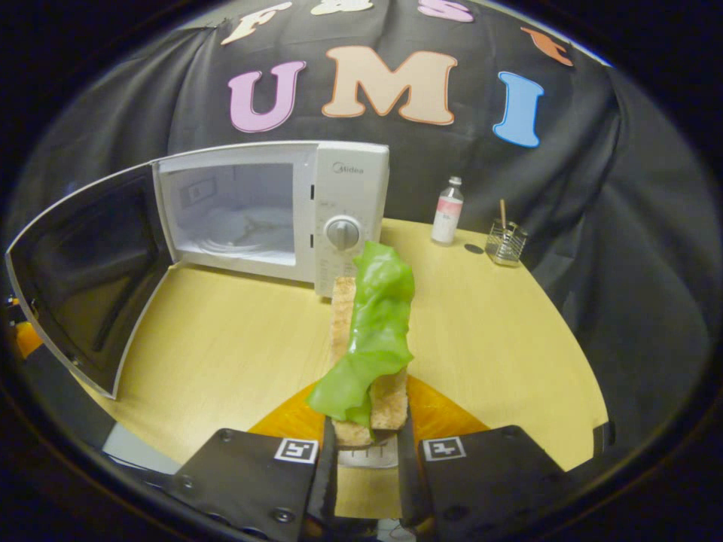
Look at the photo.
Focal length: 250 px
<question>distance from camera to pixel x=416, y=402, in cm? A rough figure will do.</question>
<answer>10 cm</answer>
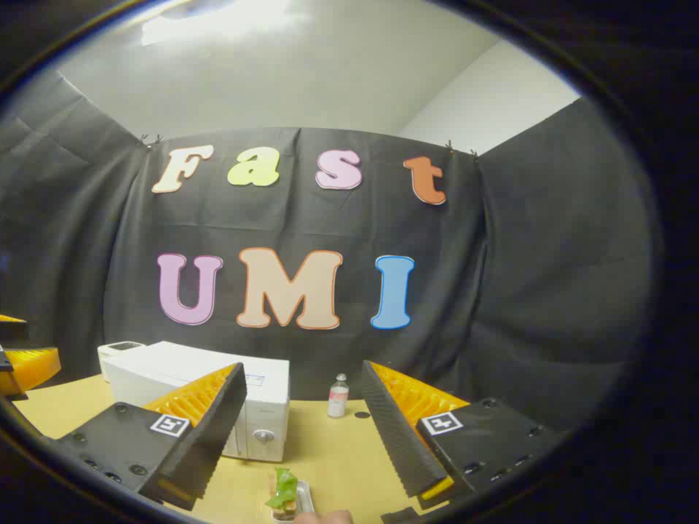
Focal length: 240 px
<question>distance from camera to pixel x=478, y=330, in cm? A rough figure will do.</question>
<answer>85 cm</answer>
